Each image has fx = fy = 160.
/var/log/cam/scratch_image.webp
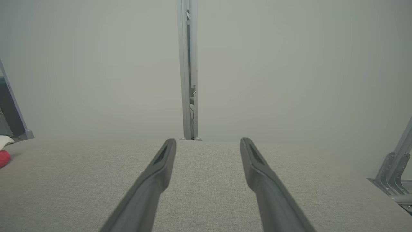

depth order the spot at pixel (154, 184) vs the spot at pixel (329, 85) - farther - The spot at pixel (329, 85).
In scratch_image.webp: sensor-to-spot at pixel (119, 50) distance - 691 millimetres.
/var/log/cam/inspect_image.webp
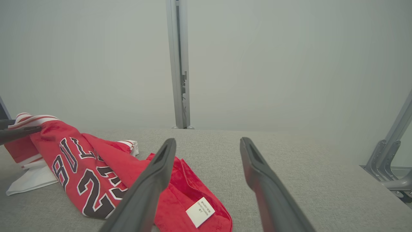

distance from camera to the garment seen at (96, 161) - 248 millimetres.
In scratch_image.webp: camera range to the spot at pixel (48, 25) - 676 millimetres.
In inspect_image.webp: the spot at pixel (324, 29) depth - 584 millimetres.
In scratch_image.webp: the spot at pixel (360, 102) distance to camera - 656 millimetres.
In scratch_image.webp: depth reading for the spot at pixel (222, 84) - 710 millimetres.
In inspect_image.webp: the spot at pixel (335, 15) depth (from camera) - 563 millimetres.
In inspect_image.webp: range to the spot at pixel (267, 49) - 633 millimetres.
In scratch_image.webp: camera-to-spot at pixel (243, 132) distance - 776 millimetres.
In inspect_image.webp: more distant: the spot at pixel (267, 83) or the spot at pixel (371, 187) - The spot at pixel (267, 83).
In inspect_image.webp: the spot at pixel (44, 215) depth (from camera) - 208 millimetres.
